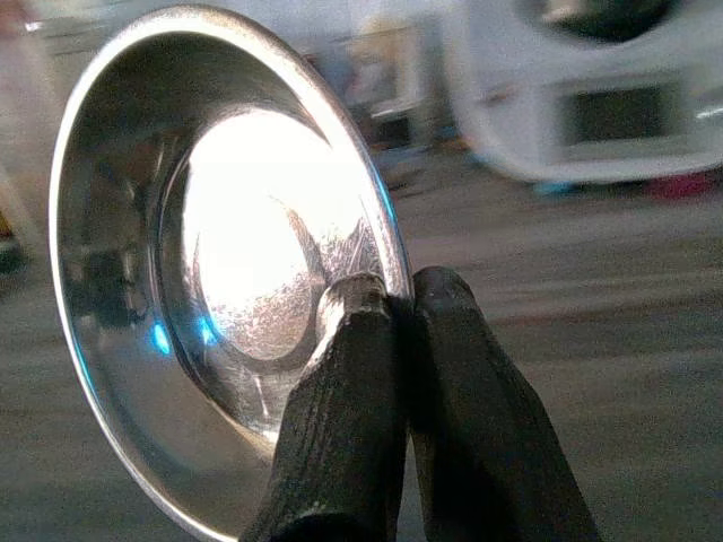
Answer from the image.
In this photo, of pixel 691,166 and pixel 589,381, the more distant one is pixel 691,166.
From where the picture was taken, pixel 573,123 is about 40.5 cm away.
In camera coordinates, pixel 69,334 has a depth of 15.7 cm.
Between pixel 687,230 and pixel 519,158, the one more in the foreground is pixel 687,230.
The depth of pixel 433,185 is 48.0 cm.
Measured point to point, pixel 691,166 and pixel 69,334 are 44.4 cm apart.
